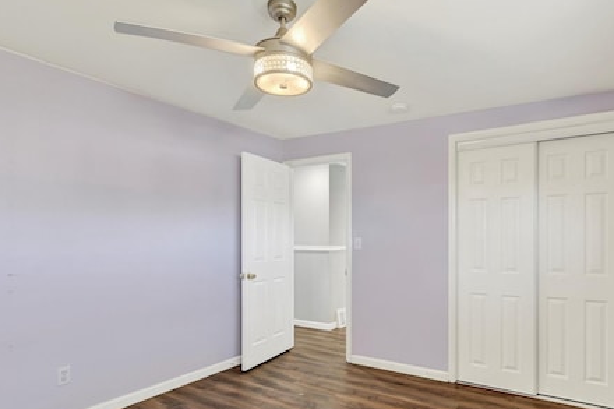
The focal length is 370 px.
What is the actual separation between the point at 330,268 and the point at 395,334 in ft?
6.11

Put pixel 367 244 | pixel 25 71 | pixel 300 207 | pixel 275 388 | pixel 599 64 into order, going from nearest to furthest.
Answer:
1. pixel 599 64
2. pixel 25 71
3. pixel 275 388
4. pixel 367 244
5. pixel 300 207

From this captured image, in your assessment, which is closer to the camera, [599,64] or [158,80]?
[599,64]

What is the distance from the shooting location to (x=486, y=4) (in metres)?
1.73

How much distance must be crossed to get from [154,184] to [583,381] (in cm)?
369

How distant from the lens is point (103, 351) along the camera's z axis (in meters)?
2.78

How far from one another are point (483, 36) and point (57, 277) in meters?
2.98

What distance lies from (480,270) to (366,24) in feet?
7.12

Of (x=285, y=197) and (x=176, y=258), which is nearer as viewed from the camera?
(x=176, y=258)

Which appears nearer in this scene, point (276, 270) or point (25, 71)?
point (25, 71)

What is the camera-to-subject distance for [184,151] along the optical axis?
3.41 m

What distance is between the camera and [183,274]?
130 inches

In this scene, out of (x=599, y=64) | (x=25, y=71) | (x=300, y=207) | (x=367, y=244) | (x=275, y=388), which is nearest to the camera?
(x=599, y=64)

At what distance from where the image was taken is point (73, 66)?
2708mm

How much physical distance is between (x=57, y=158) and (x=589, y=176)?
3.74 meters

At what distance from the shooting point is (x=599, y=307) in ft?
8.17

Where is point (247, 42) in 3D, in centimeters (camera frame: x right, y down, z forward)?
(-31, -89, 222)

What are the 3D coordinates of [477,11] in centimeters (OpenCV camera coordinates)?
(83, -91, 179)

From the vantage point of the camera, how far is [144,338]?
3012 millimetres

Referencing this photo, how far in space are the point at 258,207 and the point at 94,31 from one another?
1.94 meters

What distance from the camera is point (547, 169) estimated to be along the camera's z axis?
2802 mm

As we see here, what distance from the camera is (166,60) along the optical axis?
2.54 m

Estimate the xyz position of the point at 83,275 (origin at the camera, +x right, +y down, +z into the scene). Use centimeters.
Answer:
(-151, 50, 273)
